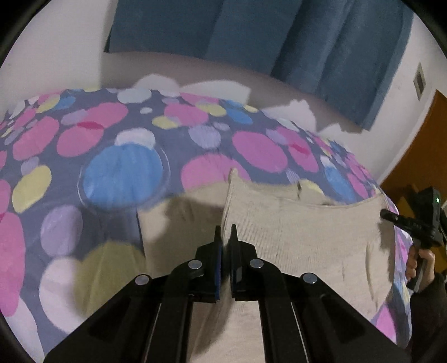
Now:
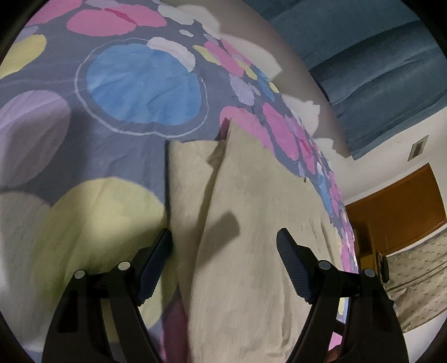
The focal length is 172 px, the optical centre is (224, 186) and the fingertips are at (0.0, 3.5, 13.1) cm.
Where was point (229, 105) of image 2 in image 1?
[192, 159]
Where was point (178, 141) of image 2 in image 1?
[145, 210]
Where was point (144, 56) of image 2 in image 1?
[115, 155]
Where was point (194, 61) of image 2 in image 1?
[153, 137]
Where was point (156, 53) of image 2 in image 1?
[122, 147]
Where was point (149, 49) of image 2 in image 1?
[116, 147]
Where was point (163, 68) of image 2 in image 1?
[129, 157]
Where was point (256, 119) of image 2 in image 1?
[223, 156]
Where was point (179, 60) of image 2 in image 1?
[140, 144]
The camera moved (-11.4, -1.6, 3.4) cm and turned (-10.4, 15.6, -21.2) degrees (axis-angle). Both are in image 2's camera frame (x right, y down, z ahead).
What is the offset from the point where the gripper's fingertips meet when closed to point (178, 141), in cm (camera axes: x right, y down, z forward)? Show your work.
In image 1: (145, 210)
Lens distortion: too large to triangulate
Depth by eye ≈ 13.6 cm
Right of the camera ≈ -3.8 cm
Down from the camera ≈ -3.7 cm
From the fingertips = (right, down, depth) - fingertips = (-3.8, -3.7, 13.6) - (0.0, 3.5, 13.1) = (-3.8, -7.2, 0.5) cm
Would the fingertips close on that exact spot? no
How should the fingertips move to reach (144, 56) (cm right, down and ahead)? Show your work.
In image 1: (115, 155)
Lens distortion: too large to triangulate
Depth by eye ≈ 13.7 cm
Right of the camera ≈ -9.0 cm
Down from the camera ≈ -14.8 cm
From the fingertips = (right, down, depth) - fingertips = (-9.0, -14.8, 13.7) - (0.0, 3.5, 13.1) = (-9.0, -18.3, 0.6) cm
Would the fingertips close on that exact spot? no
